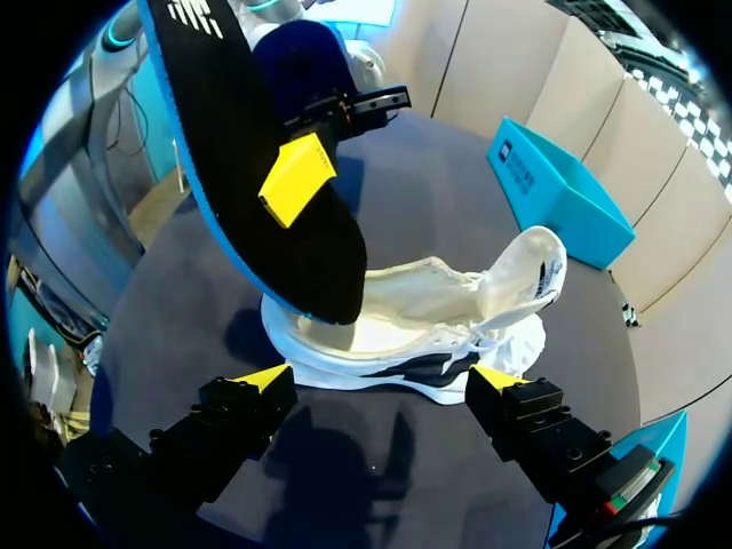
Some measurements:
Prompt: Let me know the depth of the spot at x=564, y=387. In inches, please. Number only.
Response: 9.6

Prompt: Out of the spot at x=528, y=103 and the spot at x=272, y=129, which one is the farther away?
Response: spot at x=528, y=103

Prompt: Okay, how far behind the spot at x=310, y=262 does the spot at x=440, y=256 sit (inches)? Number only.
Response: 8.6

